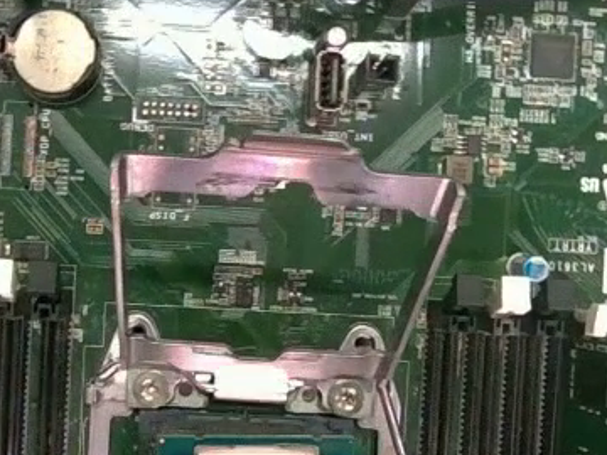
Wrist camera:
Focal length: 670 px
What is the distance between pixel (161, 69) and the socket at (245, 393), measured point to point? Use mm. approx. 82 millimetres
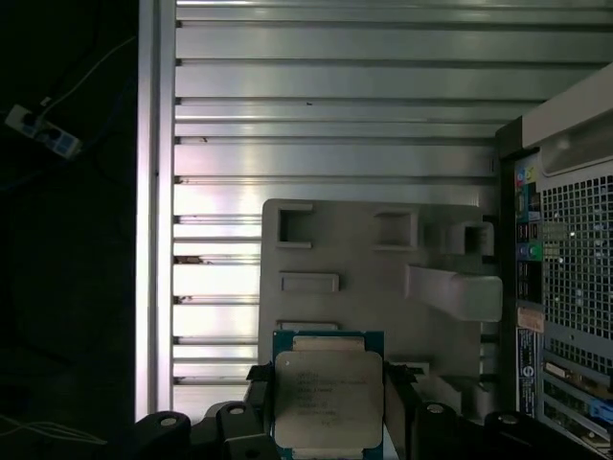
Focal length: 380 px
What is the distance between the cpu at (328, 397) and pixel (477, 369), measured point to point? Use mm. approx. 287 millimetres
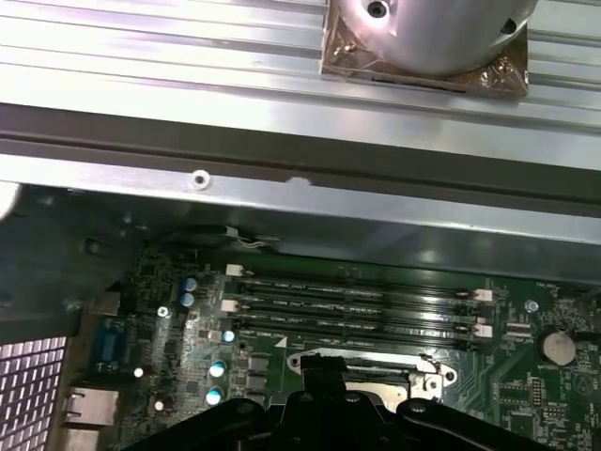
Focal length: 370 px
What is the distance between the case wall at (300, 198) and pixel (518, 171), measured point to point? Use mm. approx. 54 millimetres
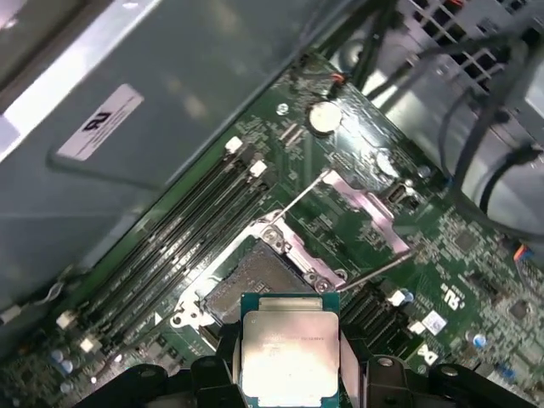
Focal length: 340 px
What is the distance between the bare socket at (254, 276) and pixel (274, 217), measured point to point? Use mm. approx. 40 millimetres
